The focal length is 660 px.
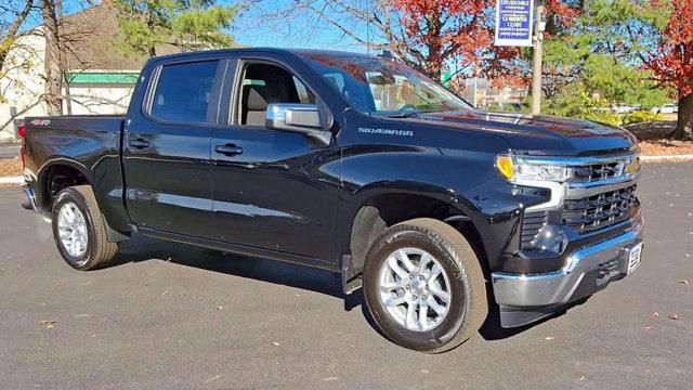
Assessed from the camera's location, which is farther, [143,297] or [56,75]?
[56,75]

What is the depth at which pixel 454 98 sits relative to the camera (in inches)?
215

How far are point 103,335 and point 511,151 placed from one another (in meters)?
2.92

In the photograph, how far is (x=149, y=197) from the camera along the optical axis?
17.5 feet

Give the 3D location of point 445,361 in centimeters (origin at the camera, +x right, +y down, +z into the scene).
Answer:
(59, 99, 394)

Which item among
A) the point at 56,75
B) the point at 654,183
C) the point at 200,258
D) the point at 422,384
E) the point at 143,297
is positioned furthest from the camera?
the point at 56,75

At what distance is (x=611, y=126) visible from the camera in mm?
4590

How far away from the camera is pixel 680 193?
10.3 m

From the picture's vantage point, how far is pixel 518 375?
3.72 metres

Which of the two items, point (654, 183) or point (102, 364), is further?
point (654, 183)

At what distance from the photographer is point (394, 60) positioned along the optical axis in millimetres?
5832

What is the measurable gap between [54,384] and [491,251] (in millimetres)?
2554

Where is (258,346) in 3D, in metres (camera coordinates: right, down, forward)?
(-0.56, 0.96, 4.21)

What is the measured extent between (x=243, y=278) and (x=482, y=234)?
2750mm

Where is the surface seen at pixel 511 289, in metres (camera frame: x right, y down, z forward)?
(0.91, 0.52, 3.65)

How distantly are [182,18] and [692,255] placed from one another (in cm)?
1339

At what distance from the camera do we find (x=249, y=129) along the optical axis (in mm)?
4703

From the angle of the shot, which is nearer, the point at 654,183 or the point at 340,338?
the point at 340,338

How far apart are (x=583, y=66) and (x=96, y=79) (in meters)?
29.4

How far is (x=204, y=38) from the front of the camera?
17.1m

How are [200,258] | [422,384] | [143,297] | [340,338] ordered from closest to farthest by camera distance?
[422,384], [340,338], [143,297], [200,258]

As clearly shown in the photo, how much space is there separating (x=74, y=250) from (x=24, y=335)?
1.81m

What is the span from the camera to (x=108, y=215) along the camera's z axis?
580 cm
